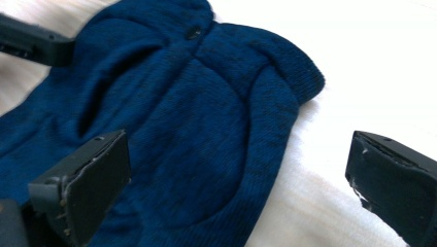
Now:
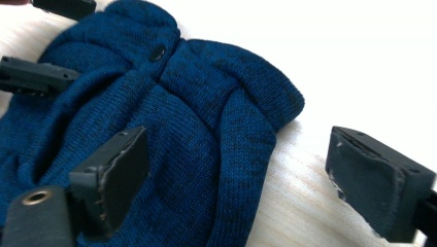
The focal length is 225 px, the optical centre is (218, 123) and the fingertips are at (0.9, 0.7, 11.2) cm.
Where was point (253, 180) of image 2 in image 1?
[279, 142]
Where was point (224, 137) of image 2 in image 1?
[255, 105]
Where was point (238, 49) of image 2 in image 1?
[269, 33]
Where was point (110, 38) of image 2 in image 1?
[149, 17]
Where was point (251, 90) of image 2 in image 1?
[281, 66]
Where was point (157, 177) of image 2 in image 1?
[192, 137]
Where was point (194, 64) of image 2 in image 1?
[229, 42]
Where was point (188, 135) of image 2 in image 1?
[223, 101]
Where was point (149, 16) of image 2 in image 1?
[187, 0]
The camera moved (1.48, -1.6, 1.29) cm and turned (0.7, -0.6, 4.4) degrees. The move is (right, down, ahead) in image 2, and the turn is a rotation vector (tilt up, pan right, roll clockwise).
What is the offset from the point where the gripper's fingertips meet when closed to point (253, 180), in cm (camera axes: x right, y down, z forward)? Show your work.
Same point in image 1: (279, 142)
Lens distortion: small
Corrected for the turn = (279, 142) rotated by (-0.7, 0.6, -4.4) degrees = (283, 140)
Disparity in y = 140 − 180 = -40 px
Pixels from centre = 140 − 123 = 17 px
Depth = (focal length × move down − pixels from centre × move ahead) ÷ disparity = (225 × (-1.6) − 17 × 1.29) ÷ (-40) = (-360 − 21.93) ÷ (-40) = -381.93 ÷ (-40) = 9.5 cm
Right of the camera = (x − centre x) × depth ÷ focal length = (253 − 218) × 9.5 ÷ 225 = 1.5 cm
Down from the camera = (y − centre y) × depth ÷ focal length = (180 − 123) × 9.5 ÷ 225 = 2.4 cm
Offset = (right, down, depth) − fingertips = (1.5, 2.4, 9.5) − (0.9, 0.7, 11.2) = (0.6, 1.7, -1.7) cm
If I closed now, would that point be between the fingertips? maybe
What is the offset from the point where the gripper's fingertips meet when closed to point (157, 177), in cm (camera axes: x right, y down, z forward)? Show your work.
Same point in image 1: (192, 137)
Lens distortion: small
Corrected for the turn = (192, 137) rotated by (-0.7, 0.6, -4.4) degrees = (196, 142)
Disparity in x = 196 − 157 = 39 px
Pixels from centre = 196 − 218 = -22 px
Depth = (focal length × move right − pixels from centre × move ahead) ÷ disparity = (225 × 1.48 − (-22) × 1.29) ÷ 39 = (333 − (-28.38)) ÷ 39 = 361.38 ÷ 39 = 9.3 cm
Right of the camera = (x − centre x) × depth ÷ focal length = (157 − 218) × 9.3 ÷ 225 = -2.5 cm
Down from the camera = (y − centre y) × depth ÷ focal length = (177 − 123) × 9.3 ÷ 225 = 2.2 cm
Offset = (right, down, depth) − fingertips = (-2.5, 2.2, 9.3) − (0.9, 0.7, 11.2) = (-3.4, 1.5, -1.9) cm
If I closed now, would that point be between the fingertips? maybe
